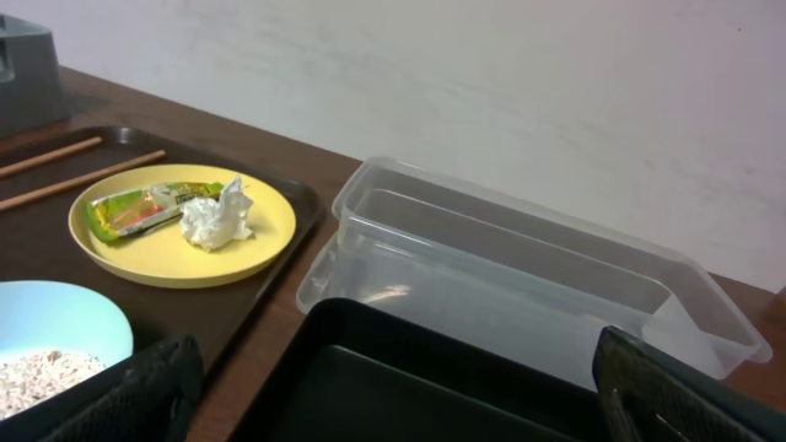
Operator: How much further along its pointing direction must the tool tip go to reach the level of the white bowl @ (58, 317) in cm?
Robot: approx. 11.2 cm
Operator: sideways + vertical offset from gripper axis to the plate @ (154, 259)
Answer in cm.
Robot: 19.4 cm left / 9.3 cm down
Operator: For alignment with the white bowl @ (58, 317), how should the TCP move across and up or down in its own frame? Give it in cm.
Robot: 19.4 cm left / 7.6 cm down
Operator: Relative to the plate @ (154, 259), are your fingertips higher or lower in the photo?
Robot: lower
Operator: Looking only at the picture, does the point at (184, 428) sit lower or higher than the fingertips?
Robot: lower
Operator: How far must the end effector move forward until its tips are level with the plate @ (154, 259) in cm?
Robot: approx. 20.7 cm
